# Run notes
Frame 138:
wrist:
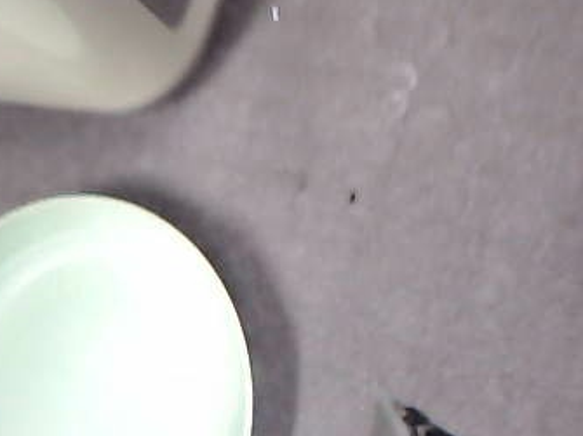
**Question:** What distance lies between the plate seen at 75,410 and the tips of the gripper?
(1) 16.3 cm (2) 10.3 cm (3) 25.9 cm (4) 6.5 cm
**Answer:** 3

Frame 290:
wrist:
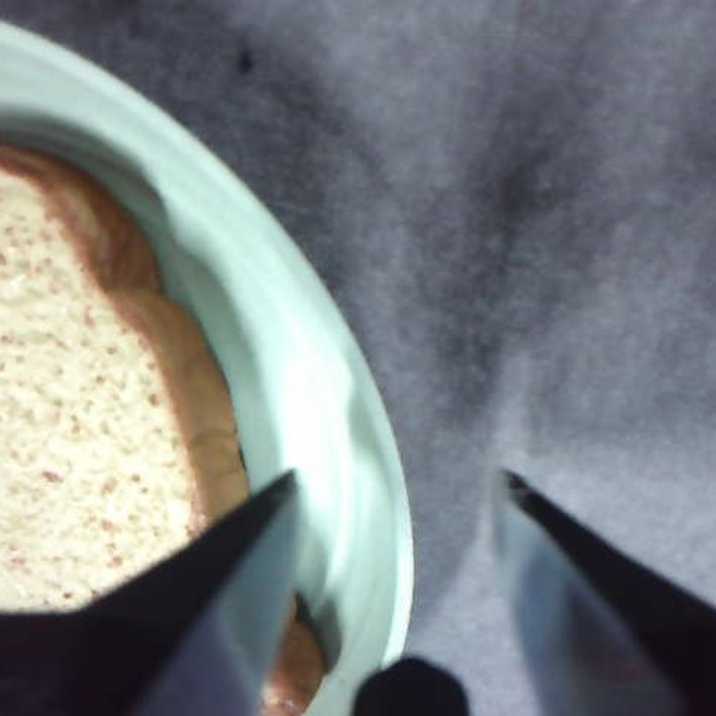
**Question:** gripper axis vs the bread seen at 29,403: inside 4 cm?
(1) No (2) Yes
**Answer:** 1

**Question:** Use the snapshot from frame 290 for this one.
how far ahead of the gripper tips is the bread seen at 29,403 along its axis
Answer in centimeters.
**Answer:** 1.8 cm

